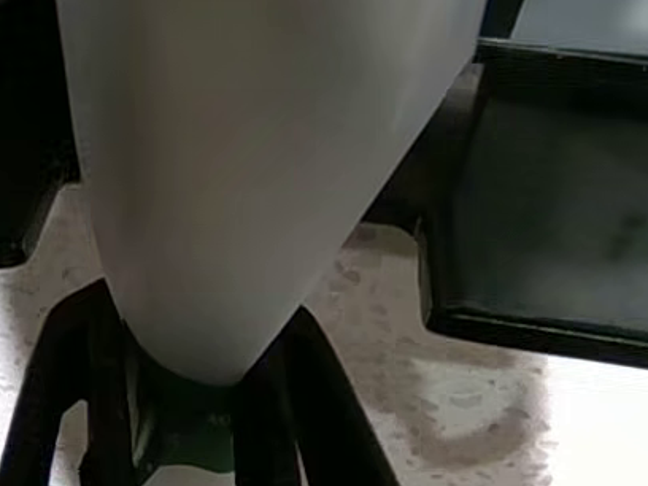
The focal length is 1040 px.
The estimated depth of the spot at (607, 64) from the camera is 13 cm.
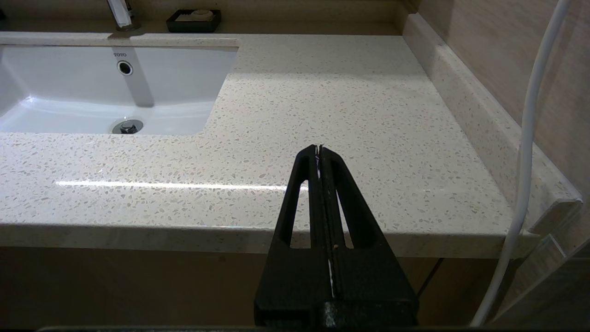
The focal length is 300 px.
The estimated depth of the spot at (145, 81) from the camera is 51 cm.
